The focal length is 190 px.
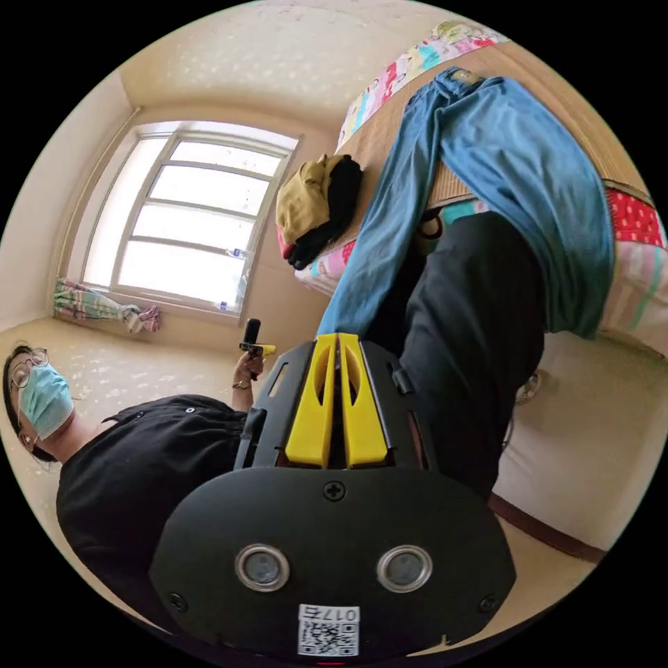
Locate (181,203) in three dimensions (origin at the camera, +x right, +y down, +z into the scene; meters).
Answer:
(-1.334, -1.201, 1.130)

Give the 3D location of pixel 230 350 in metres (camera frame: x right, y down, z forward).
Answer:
(-0.848, 0.079, 1.480)

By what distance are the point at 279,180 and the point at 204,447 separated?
183.5cm

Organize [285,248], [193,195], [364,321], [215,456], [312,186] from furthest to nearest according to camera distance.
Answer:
[193,195], [285,248], [312,186], [364,321], [215,456]

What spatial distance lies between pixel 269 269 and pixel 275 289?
0.553 feet

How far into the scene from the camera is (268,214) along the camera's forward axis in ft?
4.324

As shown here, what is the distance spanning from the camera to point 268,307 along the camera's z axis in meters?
1.516

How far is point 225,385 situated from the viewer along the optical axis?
1.007 metres

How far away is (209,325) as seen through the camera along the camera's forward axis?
4.462 feet

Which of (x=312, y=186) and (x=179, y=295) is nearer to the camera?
(x=312, y=186)

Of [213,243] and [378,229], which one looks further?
[213,243]

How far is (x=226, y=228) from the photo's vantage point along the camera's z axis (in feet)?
4.482

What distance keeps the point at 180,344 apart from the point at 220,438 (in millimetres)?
1477

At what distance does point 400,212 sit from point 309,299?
134.0 centimetres

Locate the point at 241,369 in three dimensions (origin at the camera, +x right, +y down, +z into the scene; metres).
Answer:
(-0.282, 0.086, 0.553)

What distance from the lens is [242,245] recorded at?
4.756 ft

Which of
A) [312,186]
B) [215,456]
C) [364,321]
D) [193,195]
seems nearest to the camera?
[215,456]

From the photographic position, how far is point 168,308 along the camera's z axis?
3.858ft

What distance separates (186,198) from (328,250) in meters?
1.631

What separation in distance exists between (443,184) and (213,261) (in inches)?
67.33

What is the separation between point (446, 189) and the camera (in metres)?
0.242

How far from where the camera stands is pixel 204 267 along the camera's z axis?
1.370 m

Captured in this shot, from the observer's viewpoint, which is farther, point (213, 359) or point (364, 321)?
point (213, 359)
